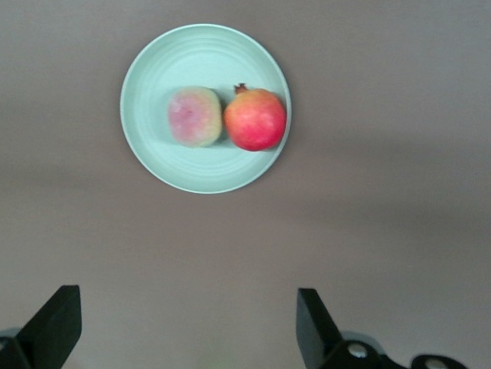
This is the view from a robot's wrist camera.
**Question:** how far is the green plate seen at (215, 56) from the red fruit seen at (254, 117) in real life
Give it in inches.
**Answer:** That's roughly 4 in.

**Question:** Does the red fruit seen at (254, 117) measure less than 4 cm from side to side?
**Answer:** no

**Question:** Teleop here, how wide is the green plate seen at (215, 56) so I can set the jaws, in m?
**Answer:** Something like 0.23 m.

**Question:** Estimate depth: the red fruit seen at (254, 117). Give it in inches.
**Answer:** Around 17 in.

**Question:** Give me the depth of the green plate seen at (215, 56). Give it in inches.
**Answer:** 19 in from the camera.

